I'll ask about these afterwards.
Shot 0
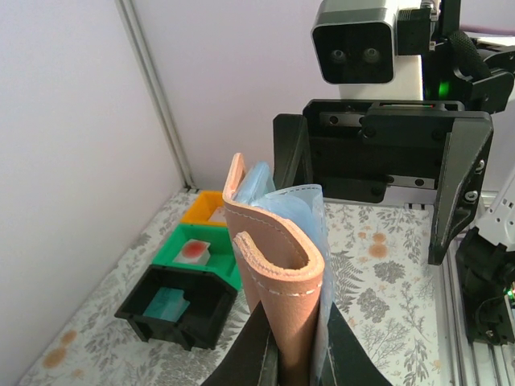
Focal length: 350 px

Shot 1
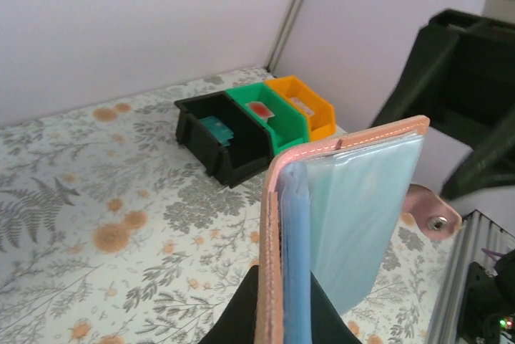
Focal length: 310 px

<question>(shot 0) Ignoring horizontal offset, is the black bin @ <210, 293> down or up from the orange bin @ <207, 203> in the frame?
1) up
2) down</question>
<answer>2</answer>
